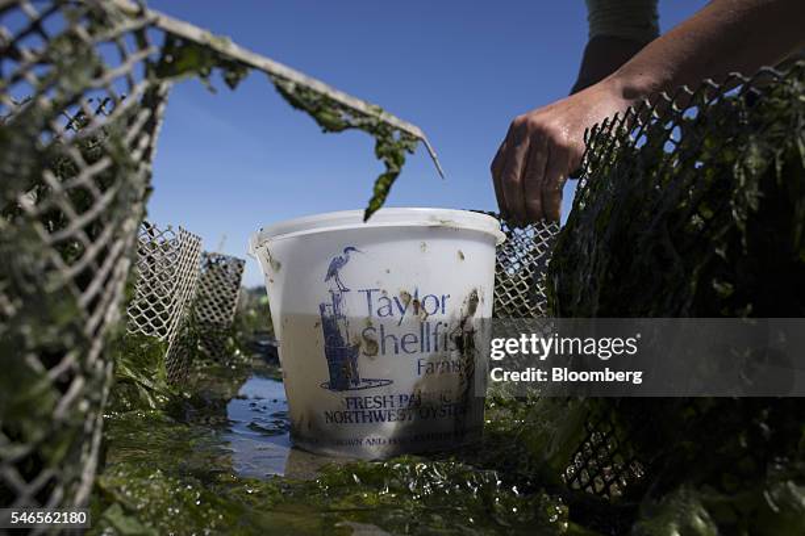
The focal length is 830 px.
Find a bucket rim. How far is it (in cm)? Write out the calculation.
Location: (378, 221)
Edges: (251, 237), (496, 218)
Apparent size = √((496 − 251)² + (237 − 218)²) = 246 px
Physical size ≈ 22.3 cm
Distance from the camera = focal length × physical size / apparent size = 830 × 22.3 / 246 = 75.2 cm
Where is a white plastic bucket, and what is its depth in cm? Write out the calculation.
Location: (382, 327)
Edges: (374, 217), (390, 453)
Apparent size = √((390 − 374)² + (453 − 217)²) = 237 px
Physical size ≈ 21.7 cm
Distance from the camera = focal length × physical size / apparent size = 830 × 21.7 / 237 = 76.0 cm
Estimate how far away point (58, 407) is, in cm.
41.9
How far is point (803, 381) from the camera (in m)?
0.53
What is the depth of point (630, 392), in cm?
60.8
